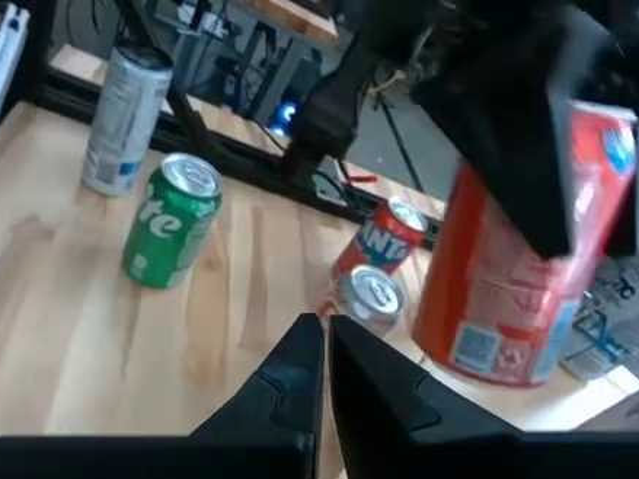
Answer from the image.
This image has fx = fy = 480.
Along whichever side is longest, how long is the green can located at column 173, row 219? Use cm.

12.7 cm

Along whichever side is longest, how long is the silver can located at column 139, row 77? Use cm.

15.5 cm

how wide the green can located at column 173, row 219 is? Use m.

0.059 m

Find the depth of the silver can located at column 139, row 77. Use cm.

43.3 cm

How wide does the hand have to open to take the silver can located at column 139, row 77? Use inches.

2.2 in

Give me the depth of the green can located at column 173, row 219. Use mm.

394 mm

